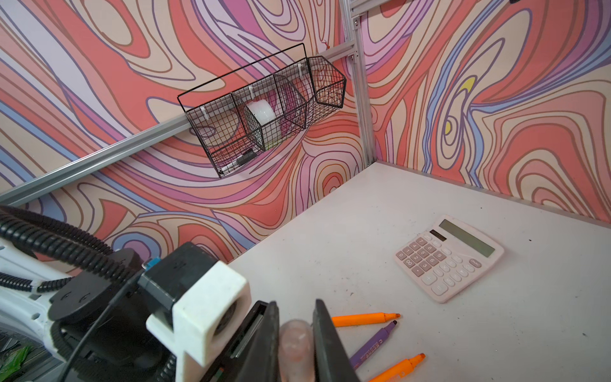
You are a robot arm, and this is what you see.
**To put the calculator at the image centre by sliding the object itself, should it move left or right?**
left

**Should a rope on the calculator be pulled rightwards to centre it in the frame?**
no

